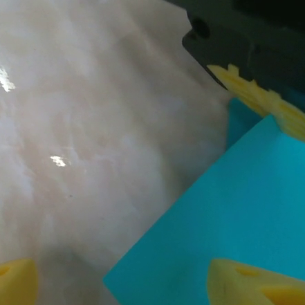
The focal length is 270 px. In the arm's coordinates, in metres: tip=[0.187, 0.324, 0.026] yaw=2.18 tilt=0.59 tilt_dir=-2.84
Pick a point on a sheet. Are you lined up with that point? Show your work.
Sheet: pixel (231, 227)
Where the gripper would land: (113, 259)
Error right in the picture ≈ 0.051 m
Error up in the picture ≈ 0.012 m
Picture right, in the arm's axes = (cos(yaw), sin(yaw)) = (cos(2.18), sin(2.18)) = (-0.572, 0.820)
Picture up, in the arm's axes = (-sin(yaw), cos(yaw)) = (-0.820, -0.572)
Move = error right * picture right + error up * picture up = 0.051 * (-0.572, 0.820) + 0.012 * (-0.820, -0.572) = (-0.039, 0.035) m
Target = tip + move = (0.187, 0.324) + (-0.039, 0.035) = (0.148, 0.359) m
Length of the move = sqrt((-0.039)^2 + 0.035^2) = 0.052 m
Lined up (within 0.02 m)? 0.052 >= 0.02, so no
